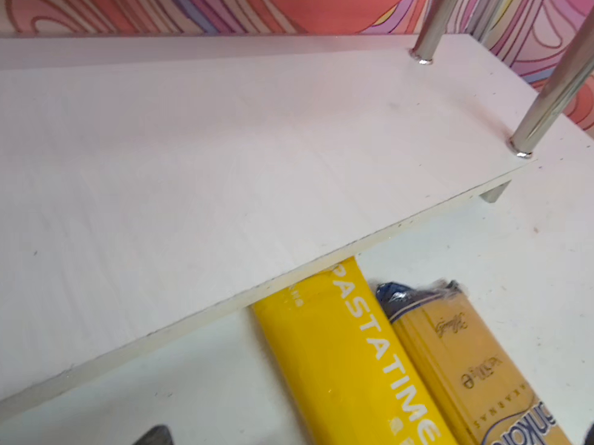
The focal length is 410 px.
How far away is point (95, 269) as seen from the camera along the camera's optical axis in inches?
8.56

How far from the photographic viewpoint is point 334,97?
36.0 centimetres

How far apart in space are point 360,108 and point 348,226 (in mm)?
137

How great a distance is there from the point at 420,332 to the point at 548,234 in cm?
24.6

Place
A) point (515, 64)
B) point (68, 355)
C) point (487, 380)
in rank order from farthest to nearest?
point (515, 64) > point (487, 380) > point (68, 355)

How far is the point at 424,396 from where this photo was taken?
248 millimetres

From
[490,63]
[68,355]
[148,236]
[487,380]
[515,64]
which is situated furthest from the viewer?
[515,64]

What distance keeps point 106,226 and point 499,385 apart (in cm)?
26.1

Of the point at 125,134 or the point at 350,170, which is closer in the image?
the point at 125,134

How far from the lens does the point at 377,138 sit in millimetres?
338

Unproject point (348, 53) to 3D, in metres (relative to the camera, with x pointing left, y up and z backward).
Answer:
(-0.057, 0.165, -0.418)

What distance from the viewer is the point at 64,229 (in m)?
0.228

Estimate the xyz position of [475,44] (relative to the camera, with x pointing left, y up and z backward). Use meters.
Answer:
(-0.342, 0.318, -0.717)

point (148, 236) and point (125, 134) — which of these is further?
point (125, 134)

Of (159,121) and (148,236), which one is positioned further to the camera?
(159,121)

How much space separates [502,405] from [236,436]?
171 millimetres

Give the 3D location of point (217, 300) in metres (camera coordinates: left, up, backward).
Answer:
(0.038, -0.037, -0.219)

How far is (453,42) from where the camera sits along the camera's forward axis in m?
0.697

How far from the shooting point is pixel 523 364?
304 millimetres

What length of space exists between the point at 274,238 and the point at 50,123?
0.146 m

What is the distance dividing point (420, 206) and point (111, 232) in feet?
0.657

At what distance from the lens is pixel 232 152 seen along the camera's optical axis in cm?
28.9

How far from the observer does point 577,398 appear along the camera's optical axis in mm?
293
